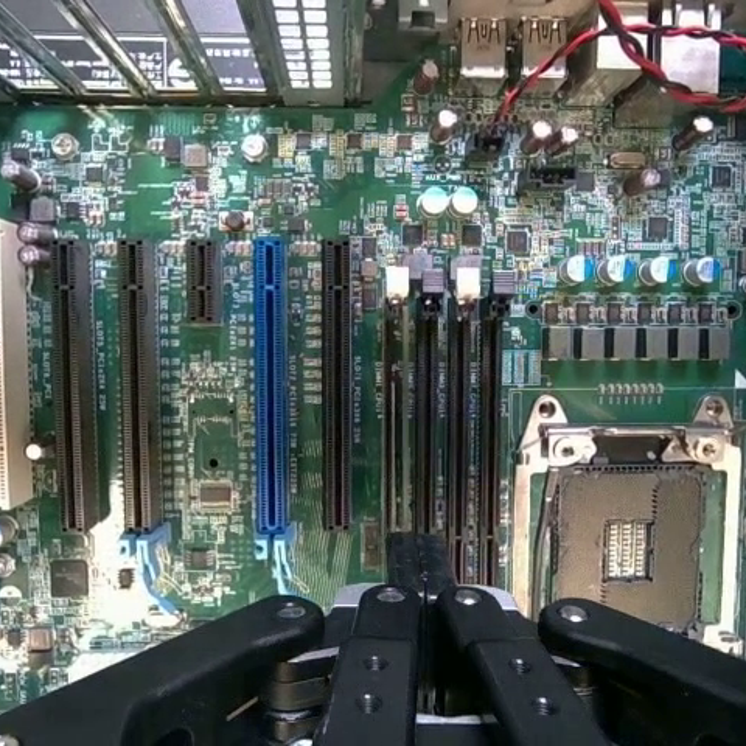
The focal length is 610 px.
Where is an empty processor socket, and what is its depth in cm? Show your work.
Position in the image: (631, 546)
Endpoints: (553, 540), (699, 549)
Apparent size = sqrt((699 - 553)^2 + (549 - 540)^2) = 146 px
Real size: about 5.1 cm
Distance from the camera = focal length * real size / apparent size = 610 * 5.1 / 146 = 21.3 cm
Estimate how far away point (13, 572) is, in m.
0.20
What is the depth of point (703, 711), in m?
0.08
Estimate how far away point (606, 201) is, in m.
0.20
